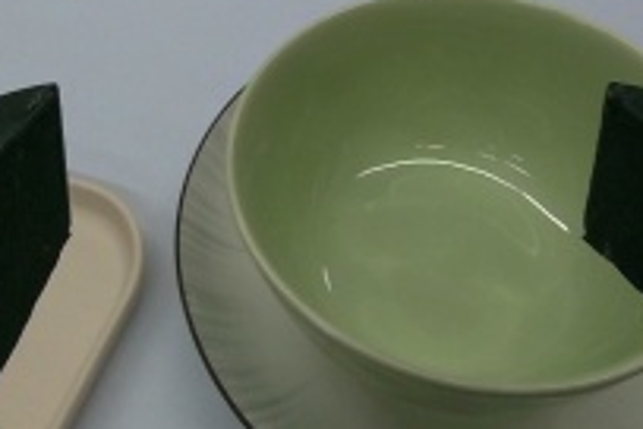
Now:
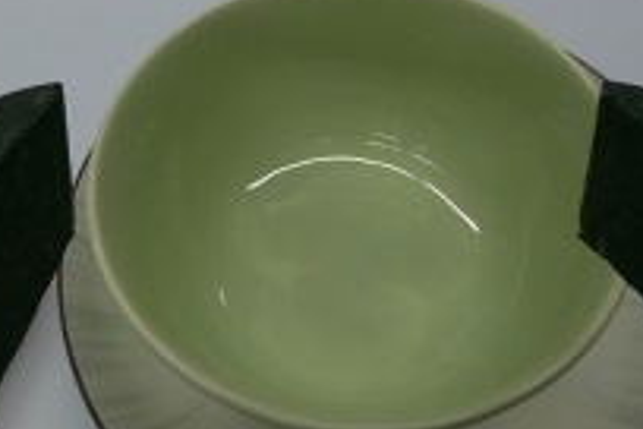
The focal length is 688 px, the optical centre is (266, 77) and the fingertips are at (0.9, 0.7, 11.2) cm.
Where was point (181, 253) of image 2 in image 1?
[291, 240]
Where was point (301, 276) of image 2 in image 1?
[398, 268]
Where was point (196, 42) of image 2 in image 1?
[312, 48]
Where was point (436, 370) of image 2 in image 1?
[532, 362]
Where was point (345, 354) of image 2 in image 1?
[443, 343]
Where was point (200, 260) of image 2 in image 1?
[306, 247]
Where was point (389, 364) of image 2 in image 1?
[485, 354]
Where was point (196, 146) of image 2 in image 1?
[307, 142]
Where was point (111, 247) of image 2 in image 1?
[248, 223]
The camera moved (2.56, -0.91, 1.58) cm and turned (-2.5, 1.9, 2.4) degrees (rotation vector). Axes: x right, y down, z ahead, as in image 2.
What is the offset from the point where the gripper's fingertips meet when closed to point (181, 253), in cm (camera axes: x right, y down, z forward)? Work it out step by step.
In image 1: (291, 240)
Lens distortion: small
Corrected for the turn = (291, 240) rotated by (2.5, -1.9, -2.4) degrees = (274, 208)
Parallax in x = 274 - 181 = 93 px
Pixels from centre = 274 - 266 = 8 px
Depth = (focal length * move right - pixels from centre * move ahead) / parallax = (688 * 2.56 - 8 * 1.58) / 93 = (1761.28 - 12.64) / 93 = 1748.64 / 93 = 18.8 cm
Right of the camera = (x - centre x) * depth / focal length = (181 - 266) * 18.8 / 688 = -2.3 cm
Down from the camera = (y - centre y) * depth / focal length = (253 - 77) * 18.8 / 688 = 4.8 cm
Offset = (right, down, depth) - fingertips = (-2.3, 4.8, 18.8) - (0.9, 0.7, 11.2) = (-3.2, 4.1, 7.6) cm
Between the fingers? no
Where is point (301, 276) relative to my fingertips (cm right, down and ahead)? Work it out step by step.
In image 1: (398, 268)
Lens distortion: small
Corrected for the turn = (398, 268) rotated by (2.5, -1.9, -2.4) degrees = (380, 230)
Parallax in x = 380 - 301 = 79 px
Pixels from centre = 380 - 266 = 114 px
Depth = (focal length * move right - pixels from centre * move ahead) / parallax = (688 * 2.56 - 114 * 1.58) / 79 = (1761.28 - 180.12) / 79 = 1581.16 / 79 = 20.0 cm
Right of the camera = (x - centre x) * depth / focal length = (301 - 266) * 20.0 / 688 = 1.0 cm
Down from the camera = (y - centre y) * depth / focal length = (276 - 77) * 20.0 / 688 = 5.8 cm
Offset = (right, down, depth) - fingertips = (1.0, 5.8, 20.0) - (0.9, 0.7, 11.2) = (0.1, 5.1, 8.8) cm
Between the fingers? no
